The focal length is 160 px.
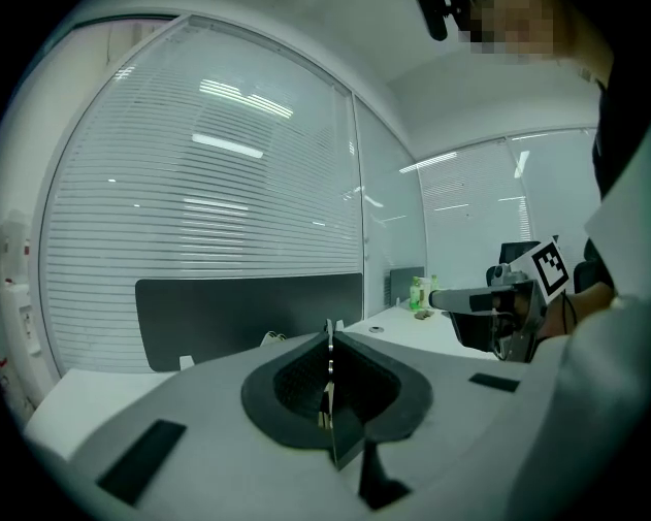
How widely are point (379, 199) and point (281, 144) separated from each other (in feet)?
2.217

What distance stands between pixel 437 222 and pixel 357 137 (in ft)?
4.412

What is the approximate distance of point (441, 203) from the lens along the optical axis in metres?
1.480

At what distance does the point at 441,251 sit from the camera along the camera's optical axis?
150.7 centimetres

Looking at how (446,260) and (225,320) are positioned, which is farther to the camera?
(446,260)

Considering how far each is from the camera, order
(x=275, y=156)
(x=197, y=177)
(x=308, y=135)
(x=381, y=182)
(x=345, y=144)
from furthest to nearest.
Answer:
(x=381, y=182) → (x=345, y=144) → (x=308, y=135) → (x=275, y=156) → (x=197, y=177)

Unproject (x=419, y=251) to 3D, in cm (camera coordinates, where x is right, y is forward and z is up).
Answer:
(95.3, 143.2, 9.1)

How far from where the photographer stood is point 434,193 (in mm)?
1527

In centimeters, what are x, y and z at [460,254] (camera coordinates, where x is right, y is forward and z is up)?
(143.6, 134.0, 5.8)

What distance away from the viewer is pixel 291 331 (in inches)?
19.06

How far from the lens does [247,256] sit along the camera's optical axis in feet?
1.410

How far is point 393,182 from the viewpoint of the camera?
111.0cm

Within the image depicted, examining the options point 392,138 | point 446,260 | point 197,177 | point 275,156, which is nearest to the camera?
point 197,177

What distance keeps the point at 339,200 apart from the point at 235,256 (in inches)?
20.09

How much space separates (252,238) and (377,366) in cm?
46.4

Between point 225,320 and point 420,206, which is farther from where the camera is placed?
point 420,206

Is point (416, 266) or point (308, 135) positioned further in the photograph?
point (416, 266)

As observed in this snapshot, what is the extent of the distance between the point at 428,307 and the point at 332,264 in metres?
0.714

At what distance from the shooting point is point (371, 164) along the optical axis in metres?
0.906

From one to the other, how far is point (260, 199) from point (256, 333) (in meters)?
0.412

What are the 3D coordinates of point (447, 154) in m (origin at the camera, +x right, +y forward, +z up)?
(1.453, 1.333, 1.263)

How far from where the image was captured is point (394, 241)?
1043mm

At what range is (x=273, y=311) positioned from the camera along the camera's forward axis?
1.466ft
